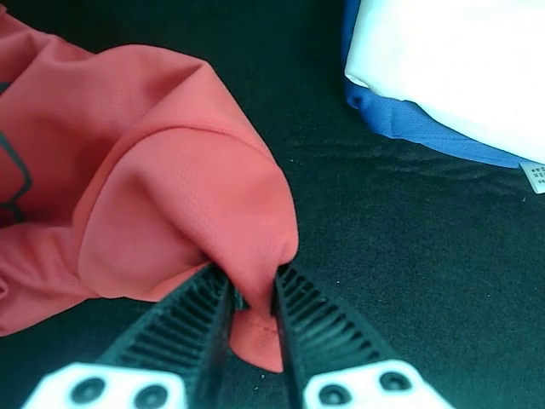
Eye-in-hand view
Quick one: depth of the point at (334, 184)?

That's 9 inches.

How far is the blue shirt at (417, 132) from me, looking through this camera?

Approximately 8 inches.

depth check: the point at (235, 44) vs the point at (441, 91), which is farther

The farther one is the point at (235, 44).

